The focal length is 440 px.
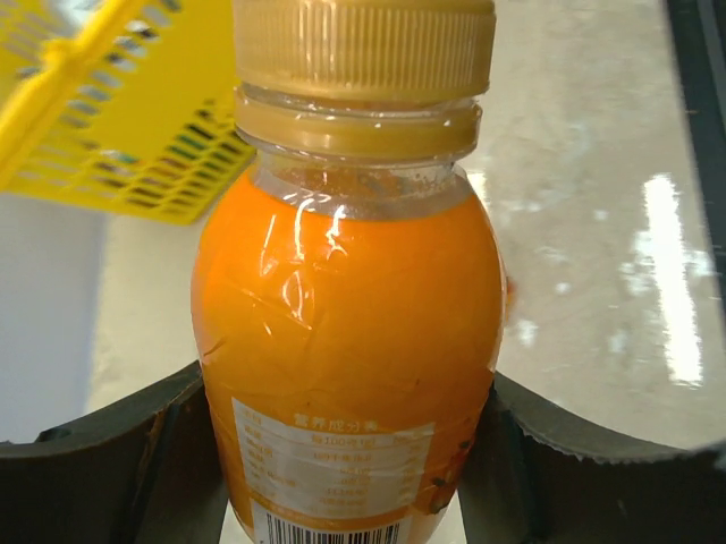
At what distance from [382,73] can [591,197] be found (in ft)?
1.245

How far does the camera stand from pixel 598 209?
0.376 metres

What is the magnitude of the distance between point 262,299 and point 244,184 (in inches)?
0.84

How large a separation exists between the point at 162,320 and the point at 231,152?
227 millimetres

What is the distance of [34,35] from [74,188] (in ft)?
0.907

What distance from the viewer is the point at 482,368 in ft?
0.264

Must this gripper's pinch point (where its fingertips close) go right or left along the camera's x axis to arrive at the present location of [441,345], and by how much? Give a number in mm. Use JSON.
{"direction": "right", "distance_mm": 20}

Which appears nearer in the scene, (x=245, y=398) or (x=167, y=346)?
(x=245, y=398)

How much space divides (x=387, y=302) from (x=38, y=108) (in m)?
0.385

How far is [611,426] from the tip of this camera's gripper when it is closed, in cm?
29.2

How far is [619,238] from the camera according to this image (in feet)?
1.197

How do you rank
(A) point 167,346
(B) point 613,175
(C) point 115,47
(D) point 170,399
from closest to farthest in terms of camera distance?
(D) point 170,399 < (C) point 115,47 < (B) point 613,175 < (A) point 167,346

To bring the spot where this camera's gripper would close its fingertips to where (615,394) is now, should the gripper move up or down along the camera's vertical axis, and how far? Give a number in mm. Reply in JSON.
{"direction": "down", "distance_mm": 70}

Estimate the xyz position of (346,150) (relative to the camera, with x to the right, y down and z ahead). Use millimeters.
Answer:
(-3, -17, 59)

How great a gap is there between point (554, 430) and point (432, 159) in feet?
0.168

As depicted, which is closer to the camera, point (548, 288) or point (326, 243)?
point (326, 243)

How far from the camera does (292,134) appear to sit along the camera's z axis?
0.060 m

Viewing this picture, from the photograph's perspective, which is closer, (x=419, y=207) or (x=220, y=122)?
(x=419, y=207)

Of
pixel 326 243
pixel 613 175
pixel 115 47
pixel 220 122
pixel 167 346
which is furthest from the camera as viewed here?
pixel 167 346

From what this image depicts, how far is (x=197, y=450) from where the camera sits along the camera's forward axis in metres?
0.098

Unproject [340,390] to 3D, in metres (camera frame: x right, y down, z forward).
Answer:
(-0.004, 0.018, 0.068)

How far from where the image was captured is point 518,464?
0.245ft

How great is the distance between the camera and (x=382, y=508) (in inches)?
3.34

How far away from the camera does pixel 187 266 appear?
0.551 m

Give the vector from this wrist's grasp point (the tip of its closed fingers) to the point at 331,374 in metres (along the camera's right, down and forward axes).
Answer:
(0.002, -0.010, -0.082)

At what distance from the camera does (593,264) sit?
36.9 cm

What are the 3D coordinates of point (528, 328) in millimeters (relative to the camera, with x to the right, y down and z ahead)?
(136, 45, 380)
